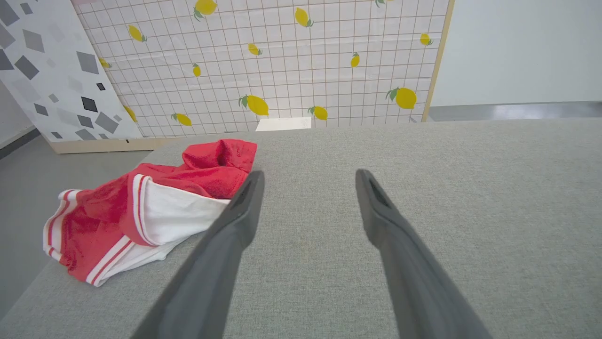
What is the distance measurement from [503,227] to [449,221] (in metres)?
0.054

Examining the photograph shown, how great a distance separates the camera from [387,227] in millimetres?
74

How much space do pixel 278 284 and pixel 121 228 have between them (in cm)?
18.8

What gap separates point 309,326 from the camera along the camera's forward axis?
18.0cm

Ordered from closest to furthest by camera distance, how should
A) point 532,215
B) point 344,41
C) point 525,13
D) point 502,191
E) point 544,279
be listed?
point 544,279 < point 532,215 < point 502,191 < point 344,41 < point 525,13

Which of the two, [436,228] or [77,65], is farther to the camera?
[77,65]

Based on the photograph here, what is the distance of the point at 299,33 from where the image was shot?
776 mm

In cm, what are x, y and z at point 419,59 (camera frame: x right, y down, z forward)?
(42.4, -36.0, 80.8)

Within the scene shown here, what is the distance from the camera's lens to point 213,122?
1.000 m

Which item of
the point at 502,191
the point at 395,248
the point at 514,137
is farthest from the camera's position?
the point at 514,137

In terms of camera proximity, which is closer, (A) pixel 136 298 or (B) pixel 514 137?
(A) pixel 136 298

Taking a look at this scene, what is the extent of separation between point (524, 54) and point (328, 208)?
4.151 ft

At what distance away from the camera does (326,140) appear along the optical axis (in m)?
0.399

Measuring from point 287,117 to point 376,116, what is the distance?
370 mm

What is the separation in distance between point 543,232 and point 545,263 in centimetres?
3.9

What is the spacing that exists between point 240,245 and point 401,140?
1.184 feet

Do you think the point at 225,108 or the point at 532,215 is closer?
the point at 532,215

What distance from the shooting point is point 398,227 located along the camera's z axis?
0.238 ft

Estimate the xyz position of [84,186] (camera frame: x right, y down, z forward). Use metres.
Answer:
(-0.934, 0.114, 0.956)

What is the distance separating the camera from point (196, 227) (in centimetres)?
24.3

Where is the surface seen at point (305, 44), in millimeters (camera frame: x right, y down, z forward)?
(17, -405, 793)

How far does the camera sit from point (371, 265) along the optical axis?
211mm

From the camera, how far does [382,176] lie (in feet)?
0.996
